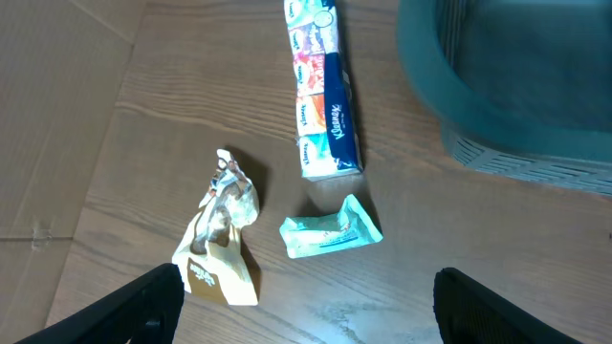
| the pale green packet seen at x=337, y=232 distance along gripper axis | 0.233 meters |
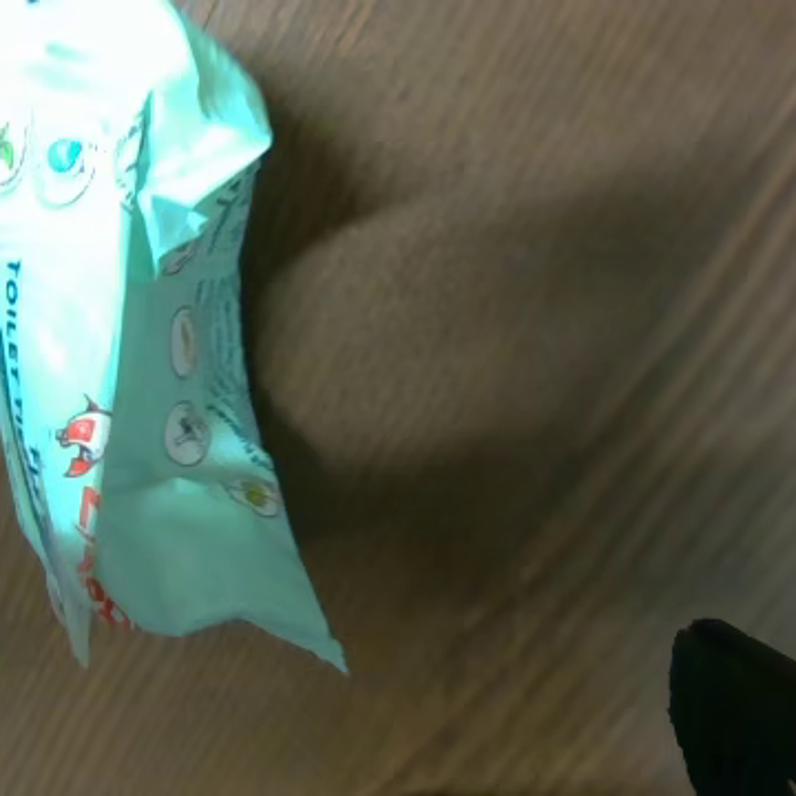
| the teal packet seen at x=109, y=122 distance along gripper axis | 0.034 meters |
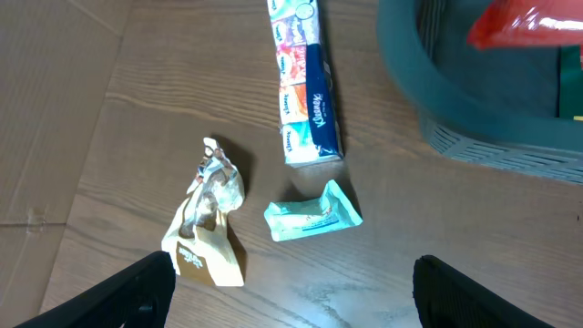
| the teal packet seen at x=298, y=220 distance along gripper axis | 0.241 meters |
